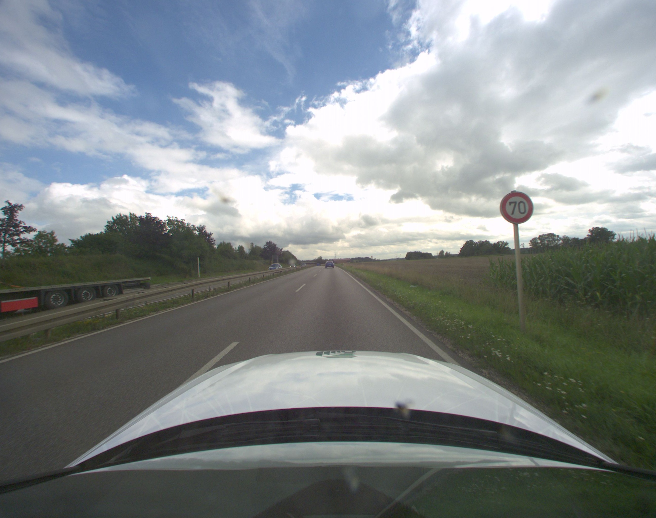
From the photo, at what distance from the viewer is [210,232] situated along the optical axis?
57.1 meters

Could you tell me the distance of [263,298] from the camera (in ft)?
34.7

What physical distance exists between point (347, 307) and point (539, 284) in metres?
6.59

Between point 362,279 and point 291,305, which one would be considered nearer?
point 291,305

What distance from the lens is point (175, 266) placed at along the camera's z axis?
129ft

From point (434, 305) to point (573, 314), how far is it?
10.4ft

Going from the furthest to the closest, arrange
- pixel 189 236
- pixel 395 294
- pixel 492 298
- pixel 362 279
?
pixel 189 236, pixel 362 279, pixel 395 294, pixel 492 298

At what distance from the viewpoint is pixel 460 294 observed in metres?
10.5

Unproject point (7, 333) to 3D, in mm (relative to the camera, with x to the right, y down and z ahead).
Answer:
(-6329, 1453, 4775)

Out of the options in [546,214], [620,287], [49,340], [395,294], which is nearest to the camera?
[546,214]

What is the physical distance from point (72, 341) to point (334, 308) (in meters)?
6.17

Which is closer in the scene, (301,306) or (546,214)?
(546,214)

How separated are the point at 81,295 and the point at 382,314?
14.5 m

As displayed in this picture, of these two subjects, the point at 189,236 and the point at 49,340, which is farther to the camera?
the point at 189,236

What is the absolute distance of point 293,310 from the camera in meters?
7.54

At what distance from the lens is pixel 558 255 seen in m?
10.2

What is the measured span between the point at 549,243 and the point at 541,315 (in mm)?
5696

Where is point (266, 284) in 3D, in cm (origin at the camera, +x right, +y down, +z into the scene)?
(-473, 187, 1750)

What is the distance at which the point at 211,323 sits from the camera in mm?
6184

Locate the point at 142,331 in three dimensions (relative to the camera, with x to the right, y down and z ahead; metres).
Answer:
(-4.43, 1.72, 5.73)

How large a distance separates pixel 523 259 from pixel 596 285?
12.7 feet

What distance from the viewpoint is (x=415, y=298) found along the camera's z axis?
330 inches

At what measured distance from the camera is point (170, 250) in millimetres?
38268
